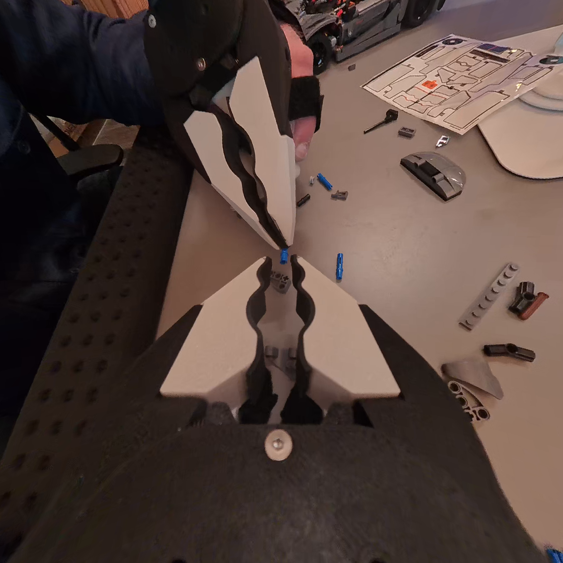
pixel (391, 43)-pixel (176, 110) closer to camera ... Pixel (176, 110)
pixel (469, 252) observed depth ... 19 cm
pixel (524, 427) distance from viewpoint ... 14 cm
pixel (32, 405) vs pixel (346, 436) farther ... Pixel (32, 405)
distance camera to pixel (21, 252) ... 27 cm
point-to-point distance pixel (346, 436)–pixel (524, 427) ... 16 cm
